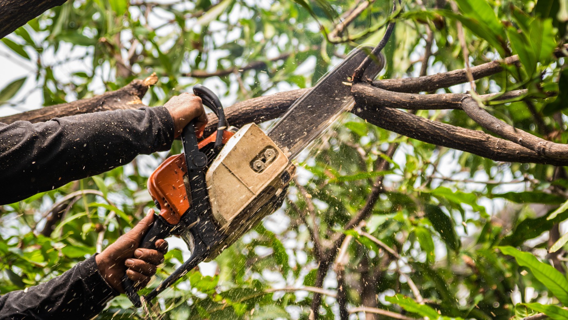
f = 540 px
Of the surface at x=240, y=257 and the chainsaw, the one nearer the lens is the chainsaw.
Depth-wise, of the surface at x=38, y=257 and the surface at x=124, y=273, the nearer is the surface at x=124, y=273.
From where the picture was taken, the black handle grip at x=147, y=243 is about 37.7 inches away.
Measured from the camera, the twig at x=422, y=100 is 34.9 inches away.
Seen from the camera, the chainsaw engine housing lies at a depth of 36.2 inches.
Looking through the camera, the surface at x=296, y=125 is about 39.2 inches away.
